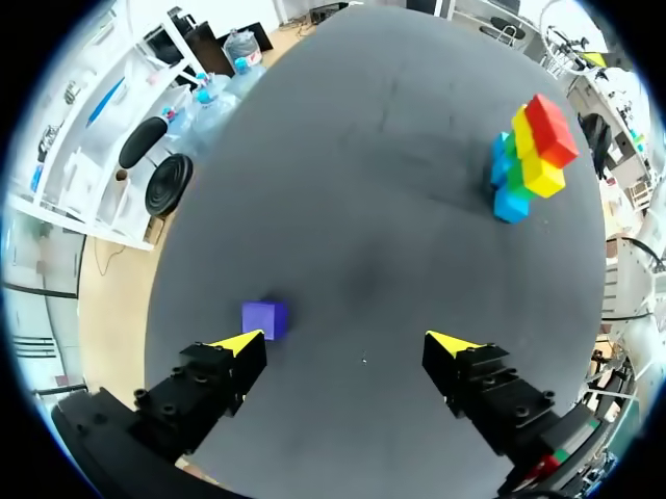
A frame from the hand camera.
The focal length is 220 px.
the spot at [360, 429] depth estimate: 6.7 inches.
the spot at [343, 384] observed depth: 7.1 inches.
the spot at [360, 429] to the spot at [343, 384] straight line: 2.4 inches.
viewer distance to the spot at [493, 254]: 7.5 inches.
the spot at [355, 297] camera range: 7.6 inches.
